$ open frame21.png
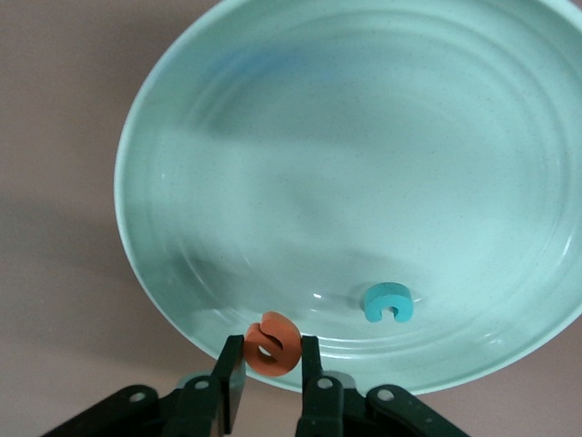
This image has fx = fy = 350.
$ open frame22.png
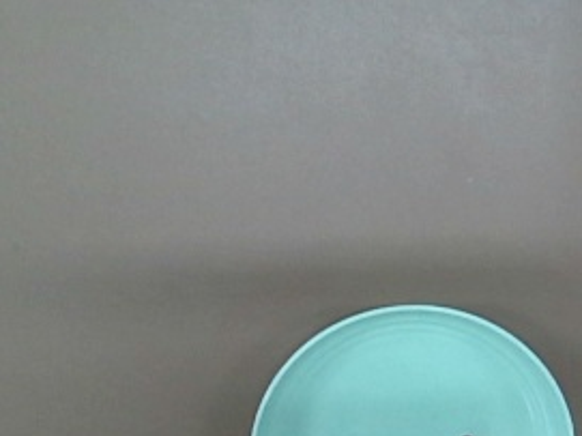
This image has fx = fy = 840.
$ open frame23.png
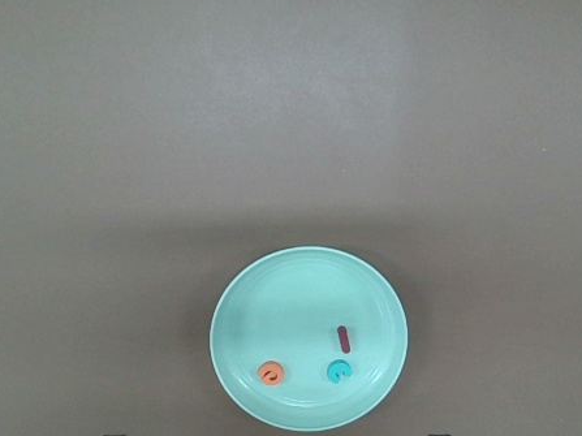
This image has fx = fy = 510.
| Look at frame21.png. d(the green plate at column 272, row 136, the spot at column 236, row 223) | 45mm |
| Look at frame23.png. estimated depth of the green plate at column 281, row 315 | 514mm |
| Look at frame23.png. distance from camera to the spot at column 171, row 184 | 497mm |
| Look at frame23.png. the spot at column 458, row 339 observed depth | 523mm |
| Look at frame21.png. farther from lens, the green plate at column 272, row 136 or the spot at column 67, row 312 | the spot at column 67, row 312 |
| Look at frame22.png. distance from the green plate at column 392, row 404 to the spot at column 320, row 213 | 125mm |
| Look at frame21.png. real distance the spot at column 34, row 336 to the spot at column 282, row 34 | 243mm |
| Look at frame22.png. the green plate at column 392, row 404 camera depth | 505mm |
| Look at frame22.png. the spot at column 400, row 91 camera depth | 489mm |
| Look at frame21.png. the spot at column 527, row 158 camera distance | 133mm |
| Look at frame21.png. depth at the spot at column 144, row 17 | 124mm |
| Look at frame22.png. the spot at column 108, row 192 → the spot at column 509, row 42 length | 249mm |
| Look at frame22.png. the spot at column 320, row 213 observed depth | 501mm |
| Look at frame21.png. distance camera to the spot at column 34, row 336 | 229mm |
